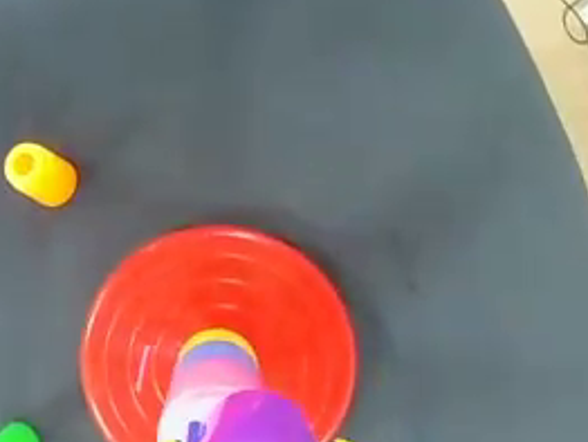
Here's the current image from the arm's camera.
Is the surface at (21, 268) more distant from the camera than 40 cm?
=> nope
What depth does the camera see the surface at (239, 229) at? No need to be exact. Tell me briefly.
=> I'd say 28 cm.
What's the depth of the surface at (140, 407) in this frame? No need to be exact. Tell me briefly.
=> 25 cm from the camera.
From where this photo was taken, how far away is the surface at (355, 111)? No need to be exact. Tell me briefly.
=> That's 32 cm.
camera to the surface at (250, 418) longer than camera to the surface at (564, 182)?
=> nope
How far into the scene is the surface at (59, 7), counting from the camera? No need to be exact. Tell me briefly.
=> I'd say 30 cm.
